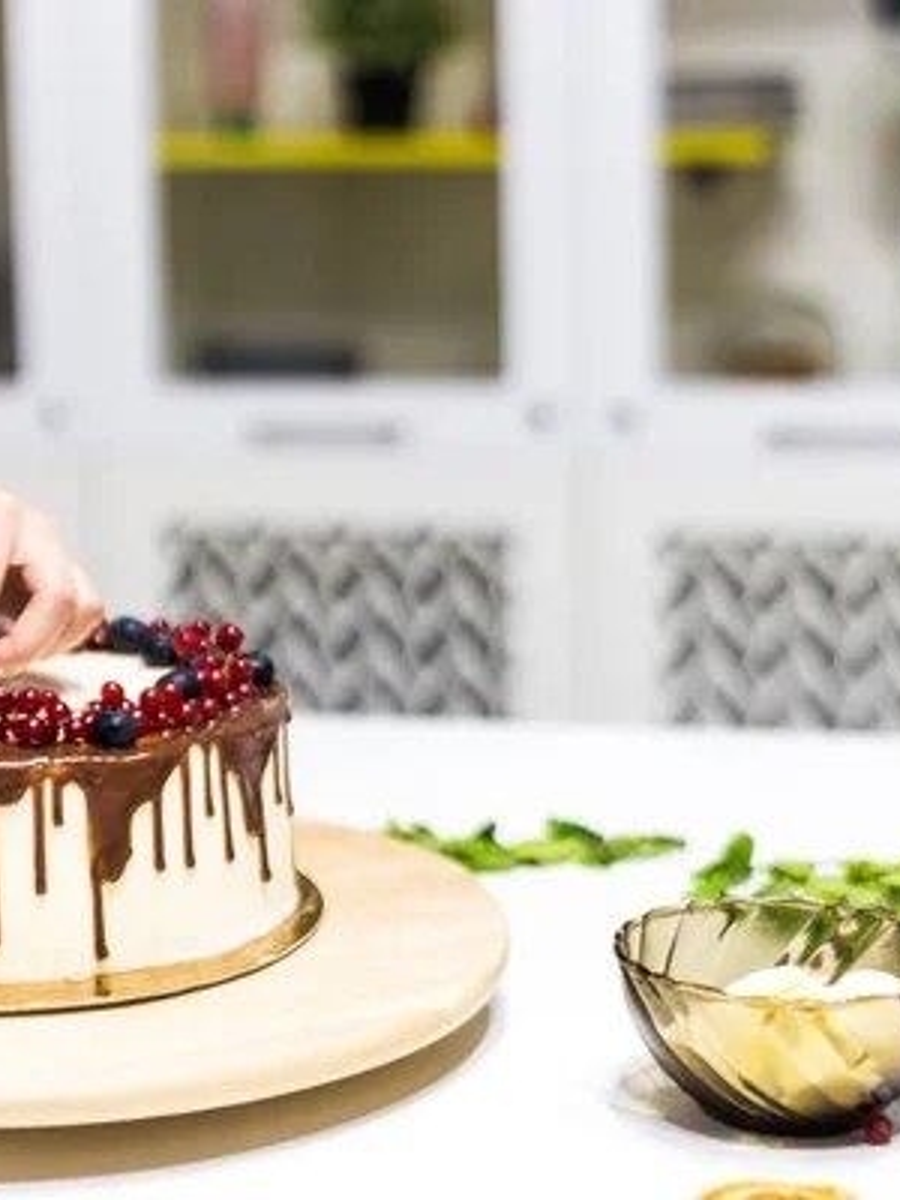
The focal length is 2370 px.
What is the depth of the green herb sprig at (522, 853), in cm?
133.8
